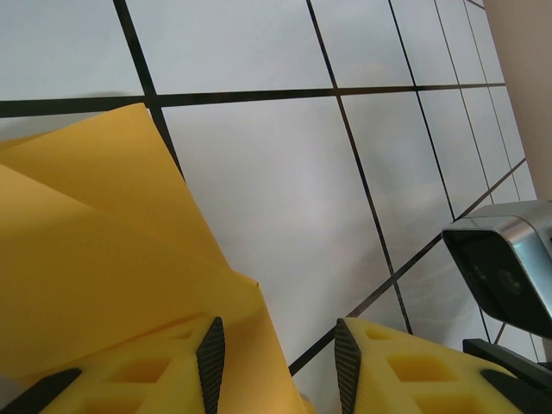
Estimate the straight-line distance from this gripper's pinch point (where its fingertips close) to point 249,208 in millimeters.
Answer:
45

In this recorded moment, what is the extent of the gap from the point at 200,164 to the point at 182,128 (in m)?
0.012

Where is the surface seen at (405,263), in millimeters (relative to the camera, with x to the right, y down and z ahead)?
(73, 30, 188)

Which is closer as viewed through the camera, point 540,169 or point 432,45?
point 432,45

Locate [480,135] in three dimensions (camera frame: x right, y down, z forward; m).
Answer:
(0.199, -0.071, 0.327)

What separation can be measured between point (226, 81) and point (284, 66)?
1.39 inches

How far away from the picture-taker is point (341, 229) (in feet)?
0.507

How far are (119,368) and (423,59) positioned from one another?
28.3cm

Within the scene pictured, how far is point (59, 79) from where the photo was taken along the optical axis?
0.087m

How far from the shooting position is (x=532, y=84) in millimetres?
441

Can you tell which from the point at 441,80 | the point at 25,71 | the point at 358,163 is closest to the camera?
the point at 25,71

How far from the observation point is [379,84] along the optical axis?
0.204 meters

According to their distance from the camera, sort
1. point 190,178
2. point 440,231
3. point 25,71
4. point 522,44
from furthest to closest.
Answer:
point 522,44 > point 440,231 > point 190,178 > point 25,71

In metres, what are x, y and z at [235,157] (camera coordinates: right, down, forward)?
(-0.014, -0.018, 0.121)

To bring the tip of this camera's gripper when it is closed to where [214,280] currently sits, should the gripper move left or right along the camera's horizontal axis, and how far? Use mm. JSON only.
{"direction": "left", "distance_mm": 19}

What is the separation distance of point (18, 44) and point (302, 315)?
118 millimetres

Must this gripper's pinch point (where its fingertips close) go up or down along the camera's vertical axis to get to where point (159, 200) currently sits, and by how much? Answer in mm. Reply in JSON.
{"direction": "up", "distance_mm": 37}

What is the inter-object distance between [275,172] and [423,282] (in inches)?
4.85

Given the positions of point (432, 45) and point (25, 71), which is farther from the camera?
point (432, 45)

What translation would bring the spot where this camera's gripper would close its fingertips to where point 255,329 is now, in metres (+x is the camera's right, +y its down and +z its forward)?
(-0.007, 0.003, 0.012)

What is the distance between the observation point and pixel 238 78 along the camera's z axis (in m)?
0.128

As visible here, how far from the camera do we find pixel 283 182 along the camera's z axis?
135 millimetres

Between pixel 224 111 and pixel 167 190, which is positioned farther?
pixel 224 111

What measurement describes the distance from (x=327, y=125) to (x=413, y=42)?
148mm

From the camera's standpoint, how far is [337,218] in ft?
0.506

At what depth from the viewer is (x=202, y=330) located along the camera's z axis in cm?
8.1

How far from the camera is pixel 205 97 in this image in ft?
0.384
